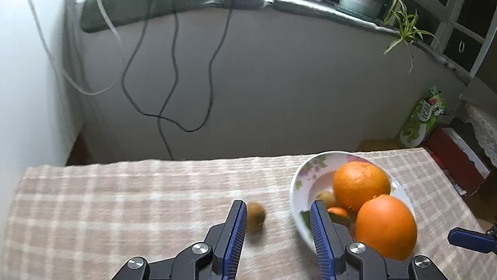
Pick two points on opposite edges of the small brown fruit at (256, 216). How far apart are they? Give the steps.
Physical size ≈ 3.1 cm
Opposite edges: (256, 202), (256, 231)
Size in pixels = 231 - 202 = 29 px
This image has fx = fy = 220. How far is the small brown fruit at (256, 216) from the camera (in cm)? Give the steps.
Depth = focal length · physical size / size in pixels = 220 · 3.1 / 29 = 23.5 cm
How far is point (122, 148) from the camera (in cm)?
51.7
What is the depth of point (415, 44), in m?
0.581
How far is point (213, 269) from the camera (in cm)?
7.2
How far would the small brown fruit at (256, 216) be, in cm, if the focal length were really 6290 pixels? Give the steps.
Depth = focal length · physical size / size in pixels = 6290 · 3.1 / 29 = 672.4 cm
